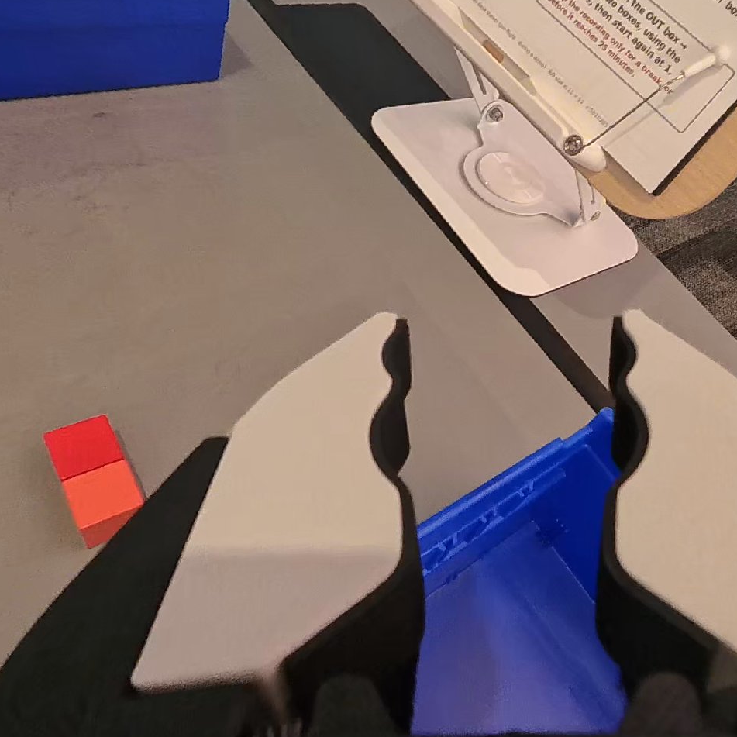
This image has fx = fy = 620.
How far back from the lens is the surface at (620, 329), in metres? 0.112m
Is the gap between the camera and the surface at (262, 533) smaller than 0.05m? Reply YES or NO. NO
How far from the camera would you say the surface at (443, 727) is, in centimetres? 29.5cm
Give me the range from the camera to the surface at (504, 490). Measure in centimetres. 26.4cm
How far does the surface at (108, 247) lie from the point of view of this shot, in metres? 0.423m
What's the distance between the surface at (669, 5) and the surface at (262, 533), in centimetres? 35.7cm
